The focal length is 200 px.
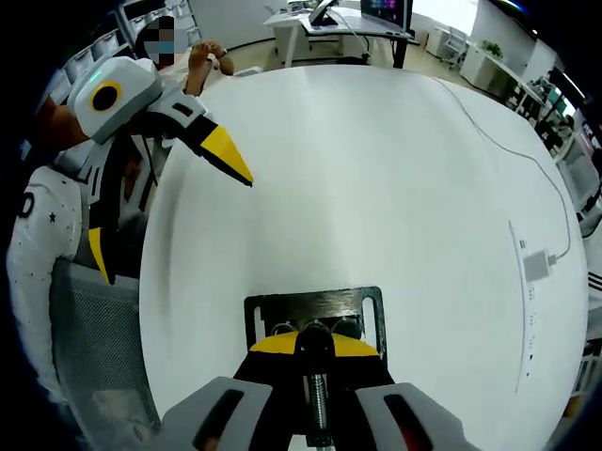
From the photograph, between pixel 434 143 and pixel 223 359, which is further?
pixel 434 143

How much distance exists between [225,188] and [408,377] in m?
0.314

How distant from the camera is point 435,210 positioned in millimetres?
211

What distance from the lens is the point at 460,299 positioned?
0.576ft

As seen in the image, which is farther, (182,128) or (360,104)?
(360,104)

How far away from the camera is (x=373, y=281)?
191 mm

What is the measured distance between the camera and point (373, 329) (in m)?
0.174

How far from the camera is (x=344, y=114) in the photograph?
27.1 cm

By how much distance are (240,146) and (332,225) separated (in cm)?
18.5

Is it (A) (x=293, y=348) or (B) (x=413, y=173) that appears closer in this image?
(A) (x=293, y=348)

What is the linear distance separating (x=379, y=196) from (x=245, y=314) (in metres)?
0.197

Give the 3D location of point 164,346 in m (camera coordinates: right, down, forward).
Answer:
(-0.186, 0.136, 0.177)

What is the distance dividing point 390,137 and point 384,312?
0.239 metres

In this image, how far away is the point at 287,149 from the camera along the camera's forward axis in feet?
0.826

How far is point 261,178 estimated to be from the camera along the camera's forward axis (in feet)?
0.785

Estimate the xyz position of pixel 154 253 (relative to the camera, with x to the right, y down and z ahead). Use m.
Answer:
(-0.217, 0.019, 0.218)

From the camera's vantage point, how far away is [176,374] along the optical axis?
16.5 cm
